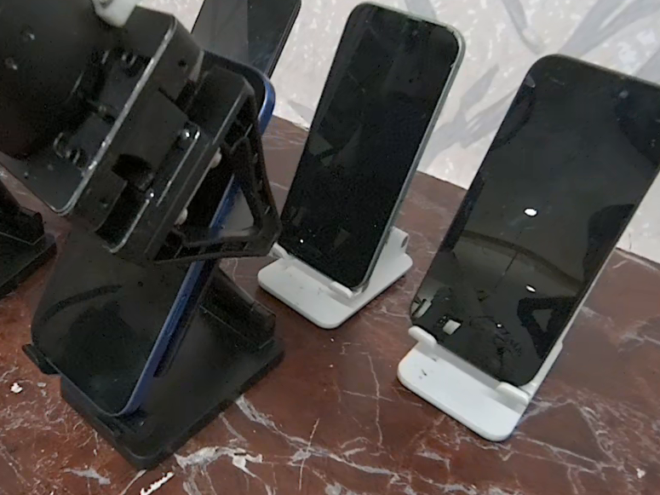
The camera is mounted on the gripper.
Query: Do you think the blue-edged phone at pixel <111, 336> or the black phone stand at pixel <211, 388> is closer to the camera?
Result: The blue-edged phone.
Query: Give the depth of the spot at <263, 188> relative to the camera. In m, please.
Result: 0.232 meters, roughly.
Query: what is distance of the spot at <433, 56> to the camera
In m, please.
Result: The depth is 0.330 meters.
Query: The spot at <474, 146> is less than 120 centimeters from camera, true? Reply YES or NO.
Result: YES
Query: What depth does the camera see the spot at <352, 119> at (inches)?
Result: Around 13.9 inches.
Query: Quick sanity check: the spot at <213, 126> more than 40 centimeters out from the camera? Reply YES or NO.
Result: NO
